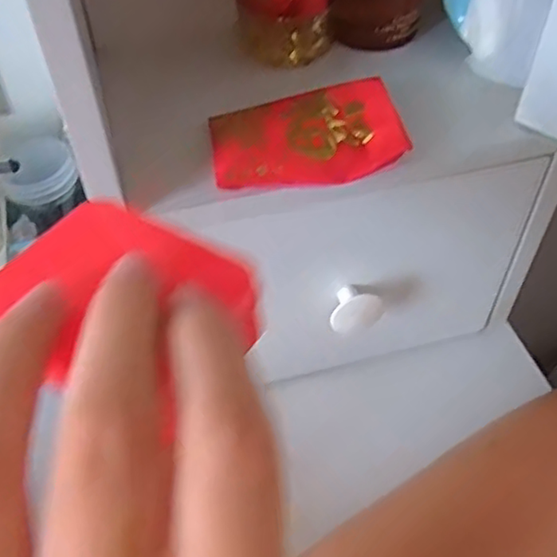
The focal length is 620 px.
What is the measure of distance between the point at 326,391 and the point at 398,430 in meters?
0.060

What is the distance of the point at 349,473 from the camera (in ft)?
1.387

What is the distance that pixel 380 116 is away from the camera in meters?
0.257

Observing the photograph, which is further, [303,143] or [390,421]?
[390,421]

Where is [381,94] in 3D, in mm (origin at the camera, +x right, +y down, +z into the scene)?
(44, -79, 264)

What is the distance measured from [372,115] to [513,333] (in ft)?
0.650

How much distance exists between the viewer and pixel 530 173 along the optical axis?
0.295m

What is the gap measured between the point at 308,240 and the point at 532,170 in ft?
0.371

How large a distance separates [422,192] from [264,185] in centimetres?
8.3

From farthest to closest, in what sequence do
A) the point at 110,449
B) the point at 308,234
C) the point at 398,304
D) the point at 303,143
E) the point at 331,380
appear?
the point at 331,380, the point at 398,304, the point at 308,234, the point at 303,143, the point at 110,449

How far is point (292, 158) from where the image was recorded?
0.249m

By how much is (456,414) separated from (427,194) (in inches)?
7.58

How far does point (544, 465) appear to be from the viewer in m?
0.292

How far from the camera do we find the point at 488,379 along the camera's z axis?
0.408 metres

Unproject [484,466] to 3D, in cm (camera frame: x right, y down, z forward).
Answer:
(9.7, 8.8, 28.9)

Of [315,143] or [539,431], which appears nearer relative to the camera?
[315,143]

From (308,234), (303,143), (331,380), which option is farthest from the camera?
(331,380)

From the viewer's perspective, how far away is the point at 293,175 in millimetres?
248

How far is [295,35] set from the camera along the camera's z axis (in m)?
0.304

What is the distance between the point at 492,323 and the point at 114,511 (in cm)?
33.5

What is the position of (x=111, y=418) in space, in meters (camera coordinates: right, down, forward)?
(-0.027, 0.023, 0.099)

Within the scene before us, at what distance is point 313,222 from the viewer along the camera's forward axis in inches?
10.95
